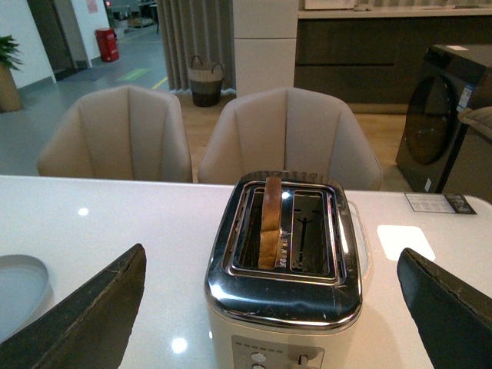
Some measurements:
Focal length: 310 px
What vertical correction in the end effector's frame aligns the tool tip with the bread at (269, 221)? down: 118 mm
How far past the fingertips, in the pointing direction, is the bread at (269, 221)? 180 mm
